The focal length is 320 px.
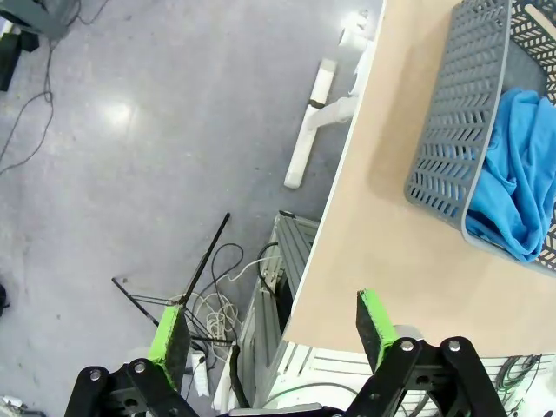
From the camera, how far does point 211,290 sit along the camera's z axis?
4.229 ft

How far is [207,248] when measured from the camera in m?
1.245

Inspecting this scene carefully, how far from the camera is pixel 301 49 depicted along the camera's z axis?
110.1 cm

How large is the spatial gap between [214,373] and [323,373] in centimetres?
101.1

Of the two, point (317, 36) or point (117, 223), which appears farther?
point (117, 223)

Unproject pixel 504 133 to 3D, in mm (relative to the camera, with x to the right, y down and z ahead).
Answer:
(238, -81, 262)

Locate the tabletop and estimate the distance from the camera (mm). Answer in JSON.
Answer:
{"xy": [391, 235], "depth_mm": 358}

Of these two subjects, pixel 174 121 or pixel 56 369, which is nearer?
pixel 174 121

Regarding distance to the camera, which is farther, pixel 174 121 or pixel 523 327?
pixel 174 121

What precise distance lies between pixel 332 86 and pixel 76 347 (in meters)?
1.771

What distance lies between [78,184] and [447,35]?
134.7 centimetres

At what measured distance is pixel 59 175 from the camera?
44.21 inches

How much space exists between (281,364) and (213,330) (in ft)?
2.861

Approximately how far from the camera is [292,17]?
1.068m

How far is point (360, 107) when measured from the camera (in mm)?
322

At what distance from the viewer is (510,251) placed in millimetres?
233

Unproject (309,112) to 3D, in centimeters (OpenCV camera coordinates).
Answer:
(12.2, -37.2, 114.6)

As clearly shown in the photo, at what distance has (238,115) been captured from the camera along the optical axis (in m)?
1.142
